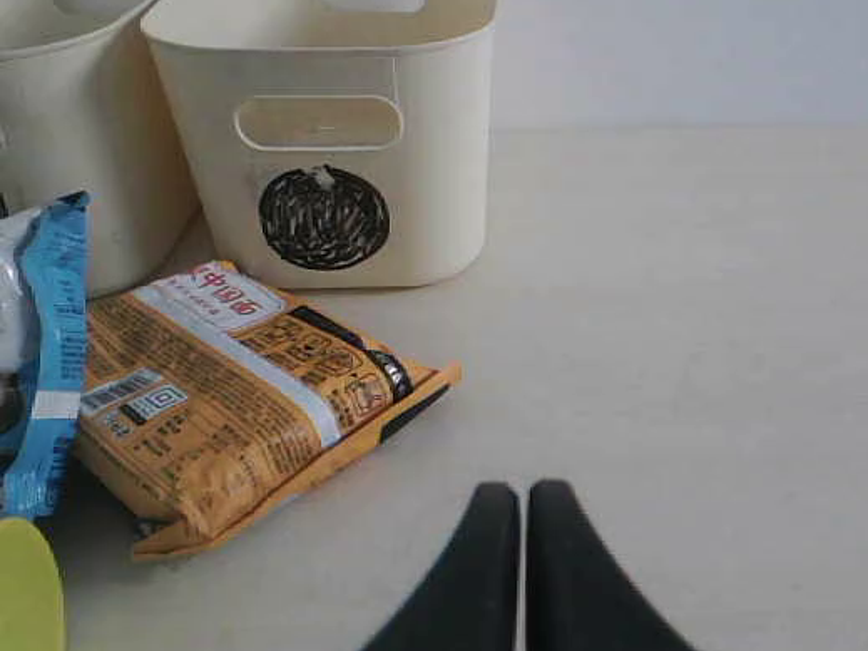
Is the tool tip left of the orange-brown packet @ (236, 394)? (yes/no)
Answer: No.
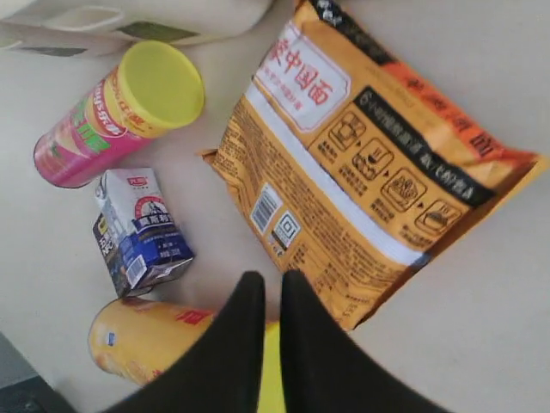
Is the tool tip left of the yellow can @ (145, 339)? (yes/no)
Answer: No.
